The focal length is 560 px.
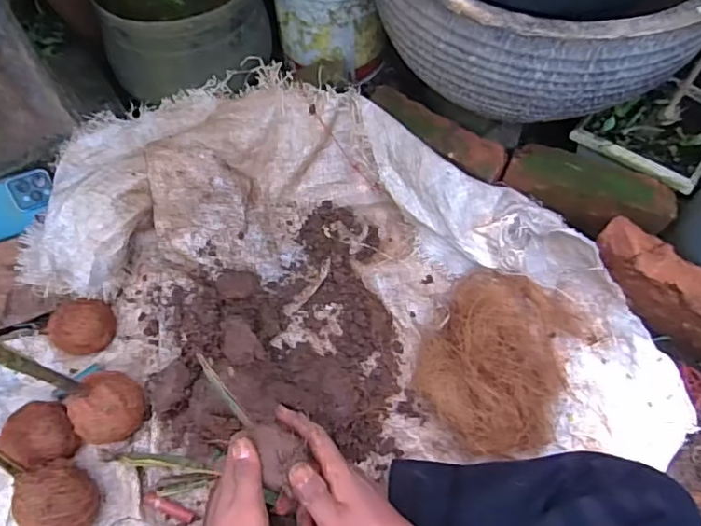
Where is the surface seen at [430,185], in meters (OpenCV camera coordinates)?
(0.099, -0.097, 0.703)

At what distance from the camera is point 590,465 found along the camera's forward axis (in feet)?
1.60

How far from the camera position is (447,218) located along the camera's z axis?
0.69 metres

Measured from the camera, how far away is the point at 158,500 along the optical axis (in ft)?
2.02

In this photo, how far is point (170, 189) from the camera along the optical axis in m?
0.70

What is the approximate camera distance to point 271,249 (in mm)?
749

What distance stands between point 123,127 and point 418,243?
43.0 cm

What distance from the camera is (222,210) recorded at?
0.72 m

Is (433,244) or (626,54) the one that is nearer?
(626,54)

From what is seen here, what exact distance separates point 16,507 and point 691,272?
2.498 feet

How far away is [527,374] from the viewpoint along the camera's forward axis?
636mm

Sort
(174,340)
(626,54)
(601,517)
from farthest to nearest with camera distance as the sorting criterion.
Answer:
(174,340), (626,54), (601,517)

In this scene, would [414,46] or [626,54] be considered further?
[414,46]

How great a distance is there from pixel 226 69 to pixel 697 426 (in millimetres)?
723

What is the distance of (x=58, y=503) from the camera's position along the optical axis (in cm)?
56.2

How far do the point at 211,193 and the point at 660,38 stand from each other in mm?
509

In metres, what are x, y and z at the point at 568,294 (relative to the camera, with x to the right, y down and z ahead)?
(0.275, 0.040, 0.727)

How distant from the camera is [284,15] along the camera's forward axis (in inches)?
31.53

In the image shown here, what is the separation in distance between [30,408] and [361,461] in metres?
0.38

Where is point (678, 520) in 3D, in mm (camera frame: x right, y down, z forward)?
(256, 202, 455)

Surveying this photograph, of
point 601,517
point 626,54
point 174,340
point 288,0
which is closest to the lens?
point 601,517

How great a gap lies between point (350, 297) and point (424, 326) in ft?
0.33
